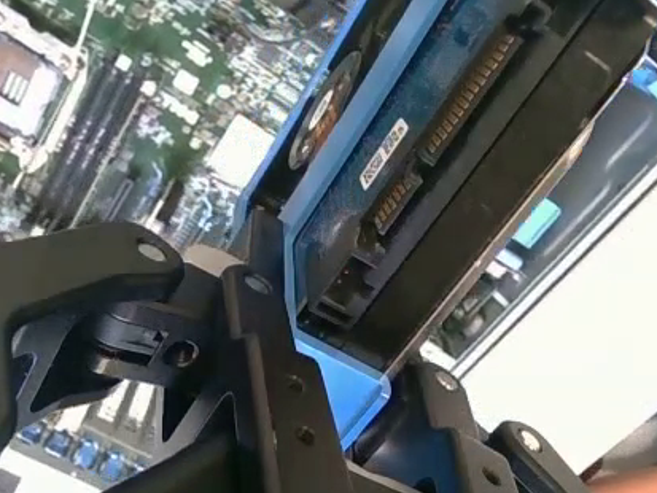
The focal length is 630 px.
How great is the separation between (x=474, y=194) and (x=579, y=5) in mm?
33

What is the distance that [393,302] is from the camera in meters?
0.12

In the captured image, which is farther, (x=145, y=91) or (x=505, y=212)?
(x=145, y=91)

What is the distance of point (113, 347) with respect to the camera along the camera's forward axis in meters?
0.10

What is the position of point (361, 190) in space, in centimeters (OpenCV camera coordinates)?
(0.7, -1.1, 12.9)

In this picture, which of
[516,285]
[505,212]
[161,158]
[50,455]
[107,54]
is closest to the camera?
[505,212]

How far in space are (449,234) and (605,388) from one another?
52.7 cm

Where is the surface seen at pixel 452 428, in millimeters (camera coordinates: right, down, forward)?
(22, 32, 109)

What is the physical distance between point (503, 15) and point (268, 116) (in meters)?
0.34

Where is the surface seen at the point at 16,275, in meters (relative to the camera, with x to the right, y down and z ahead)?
(-0.043, 0.004, 0.085)

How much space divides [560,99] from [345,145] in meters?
0.05

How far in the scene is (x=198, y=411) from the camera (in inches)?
3.78

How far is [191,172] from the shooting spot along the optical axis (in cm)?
45.0

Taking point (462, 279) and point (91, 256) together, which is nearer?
point (91, 256)

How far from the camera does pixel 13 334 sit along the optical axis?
77mm

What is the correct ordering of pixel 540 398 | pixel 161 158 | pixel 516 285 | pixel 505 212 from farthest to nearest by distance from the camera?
pixel 540 398 → pixel 161 158 → pixel 516 285 → pixel 505 212

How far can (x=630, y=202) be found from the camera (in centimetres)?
31.1

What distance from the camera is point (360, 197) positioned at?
0.418ft

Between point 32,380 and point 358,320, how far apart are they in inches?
2.34

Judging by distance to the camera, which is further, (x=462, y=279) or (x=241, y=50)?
(x=241, y=50)

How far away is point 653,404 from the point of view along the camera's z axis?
22.85 inches

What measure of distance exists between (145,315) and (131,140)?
36.5cm

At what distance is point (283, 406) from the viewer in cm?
8.3
